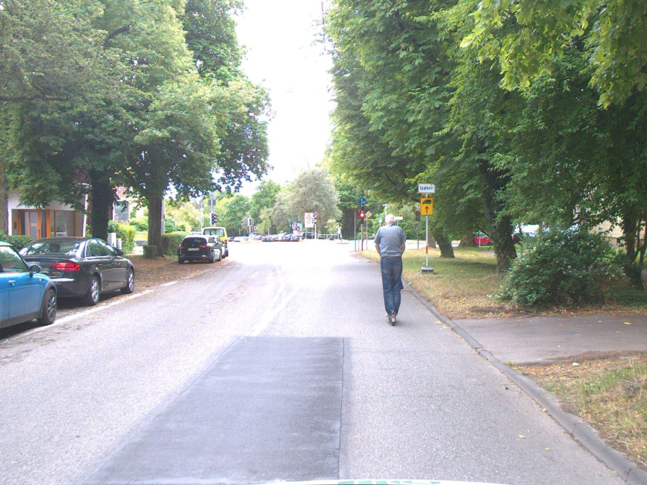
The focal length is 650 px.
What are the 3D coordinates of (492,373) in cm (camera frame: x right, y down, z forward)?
(194, 143, 742)

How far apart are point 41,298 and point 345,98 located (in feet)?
73.0

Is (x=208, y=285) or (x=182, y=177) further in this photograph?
(x=182, y=177)

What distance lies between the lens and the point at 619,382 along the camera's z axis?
6.07 metres

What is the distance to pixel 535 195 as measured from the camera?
42.7 feet

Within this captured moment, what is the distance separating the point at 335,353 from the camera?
8.63m

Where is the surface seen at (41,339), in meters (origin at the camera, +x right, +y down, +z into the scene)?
(-4.22, 1.39, 10.00)

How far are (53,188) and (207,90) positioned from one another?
5847 millimetres

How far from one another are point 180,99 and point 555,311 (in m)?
14.8

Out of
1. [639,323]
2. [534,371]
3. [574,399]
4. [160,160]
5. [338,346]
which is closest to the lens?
[574,399]

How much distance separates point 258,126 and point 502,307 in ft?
74.2

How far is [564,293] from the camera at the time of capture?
475 inches

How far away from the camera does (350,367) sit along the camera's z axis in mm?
7727

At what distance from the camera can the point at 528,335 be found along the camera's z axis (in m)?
9.89

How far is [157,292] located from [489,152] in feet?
30.5

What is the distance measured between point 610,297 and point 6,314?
400 inches

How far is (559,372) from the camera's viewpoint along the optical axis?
24.9 feet

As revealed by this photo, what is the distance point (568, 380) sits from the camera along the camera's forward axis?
6845 mm

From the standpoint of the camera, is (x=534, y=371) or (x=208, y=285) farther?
(x=208, y=285)

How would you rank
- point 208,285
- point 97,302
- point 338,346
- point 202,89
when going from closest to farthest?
point 338,346 → point 97,302 → point 208,285 → point 202,89

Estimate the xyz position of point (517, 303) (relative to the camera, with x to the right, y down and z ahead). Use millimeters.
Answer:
(3626, 1085, 12025)

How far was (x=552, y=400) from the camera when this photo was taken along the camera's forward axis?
5.89 metres
